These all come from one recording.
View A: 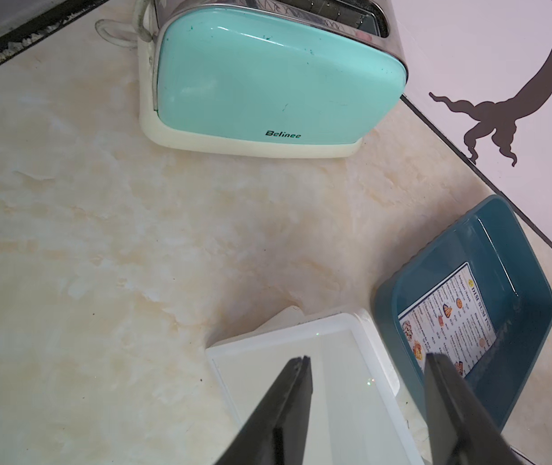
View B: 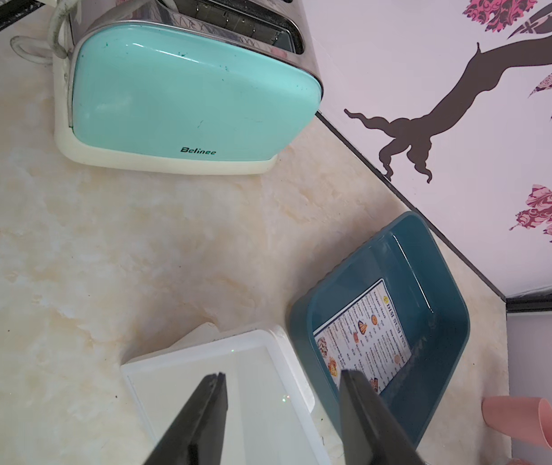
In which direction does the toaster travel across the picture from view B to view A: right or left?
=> Right.
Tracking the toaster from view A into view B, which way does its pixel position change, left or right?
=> Left.
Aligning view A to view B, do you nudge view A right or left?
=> Left.
